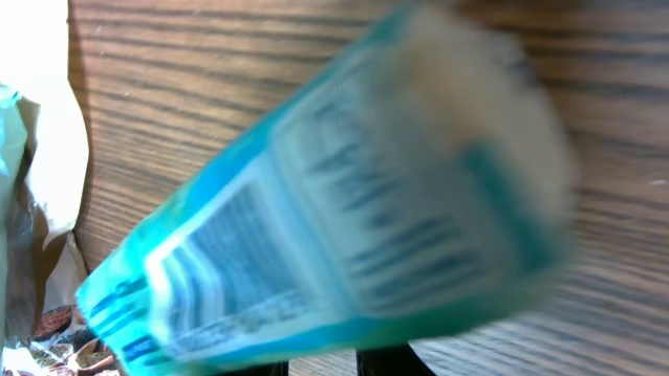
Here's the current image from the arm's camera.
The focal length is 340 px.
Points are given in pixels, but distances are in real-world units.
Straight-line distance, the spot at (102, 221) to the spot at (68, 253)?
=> 3.1 cm
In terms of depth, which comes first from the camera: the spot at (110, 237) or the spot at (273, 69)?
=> the spot at (273, 69)
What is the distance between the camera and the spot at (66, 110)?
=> 11.2 cm
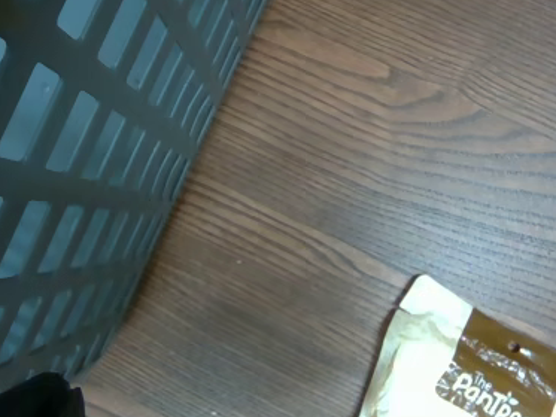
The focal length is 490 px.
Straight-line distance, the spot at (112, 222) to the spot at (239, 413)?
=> 16.8 cm
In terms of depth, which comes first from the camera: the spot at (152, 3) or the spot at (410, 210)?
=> the spot at (152, 3)
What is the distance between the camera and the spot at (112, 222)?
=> 23.9 cm
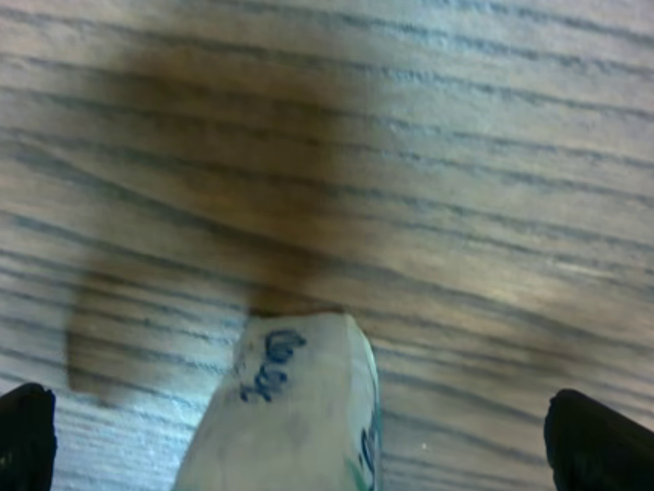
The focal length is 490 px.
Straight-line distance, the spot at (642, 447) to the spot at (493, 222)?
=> 4.5 cm
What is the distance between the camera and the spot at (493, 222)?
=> 10.0 cm
